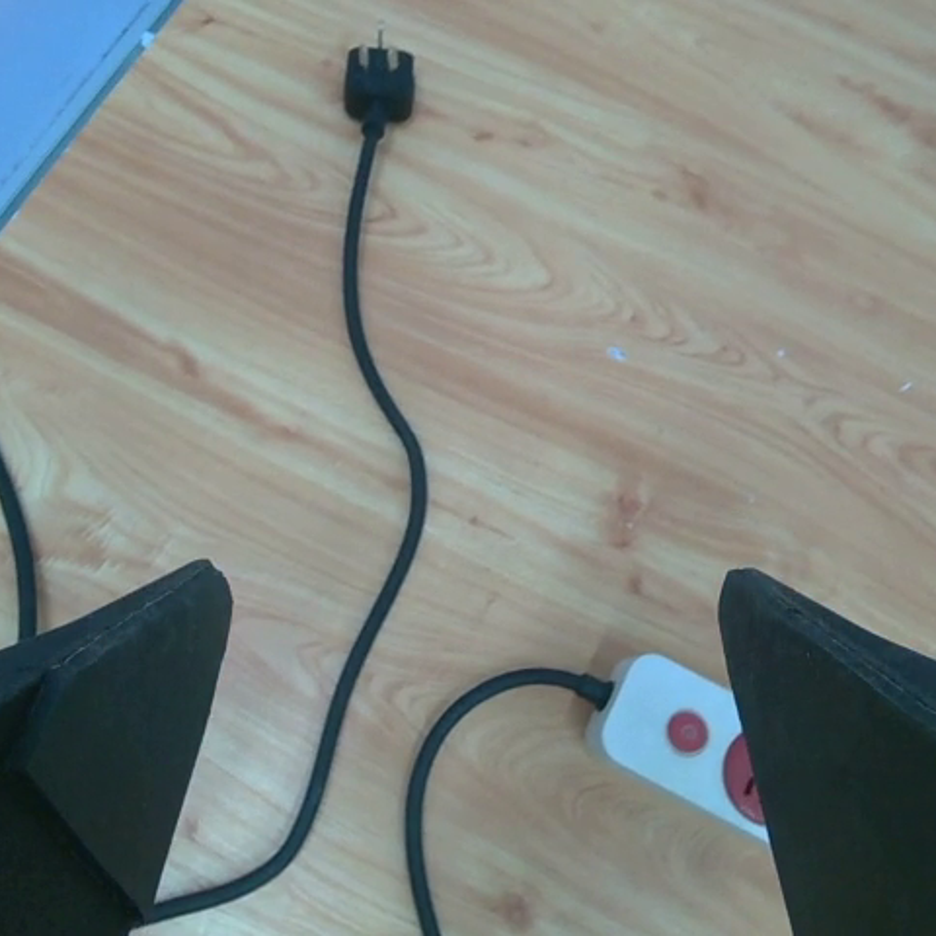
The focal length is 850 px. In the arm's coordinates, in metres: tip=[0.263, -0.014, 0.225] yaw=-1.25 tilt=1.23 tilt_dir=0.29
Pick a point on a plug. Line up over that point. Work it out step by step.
Plug: at (377, 67)
Spot straight below the gripper: (428, 697)
Gap right in the image ≈ -0.039 m
Gap up in the image ≈ 0.297 m
Image right, in the arm's axes = (cos(yaw), sin(yaw)) = (cos(-1.25), sin(-1.25)) = (0.315, -0.949)
Image up, in the arm's axes = (-sin(yaw), cos(yaw)) = (0.949, 0.315)
Move = gap right × image right + gap up × image up = -0.039 × (0.315, -0.949) + 0.297 × (0.949, 0.315) = (0.270, 0.131) m
Goal = tip + move = (0.263, -0.014) + (0.270, 0.131) = (0.533, 0.117) m
Length of the move = √(0.270² + 0.131²) = 0.300 m
Lined up to begin with (within 0.02 m)? 0.300 ≥ 0.02, so no
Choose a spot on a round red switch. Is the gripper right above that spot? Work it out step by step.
Round red switch: at (687, 730)
Spot straight below the gripper: (428, 697)
Gap right in the image ≈ 0.100 m
Gap up in the image ≈ -0.013 m
Image right, in the arm's axes = (cos(yaw), sin(yaw)) = (cos(-1.25), sin(-1.25)) = (0.315, -0.949)
Image up, in the arm's axes = (-sin(yaw), cos(yaw)) = (0.949, 0.315)
Move = gap right × image right + gap up × image up = 0.100 × (0.315, -0.949) + (-0.013) × (0.949, 0.315) = (0.019, -0.099) m
Goal = tip + move = (0.263, -0.014) + (0.019, -0.099) = (0.282, -0.113) m
Length of the move = √(0.019² + (-0.099)²) = 0.101 m
Lined up (within 0.02 m)? 0.101 ≥ 0.02, so no
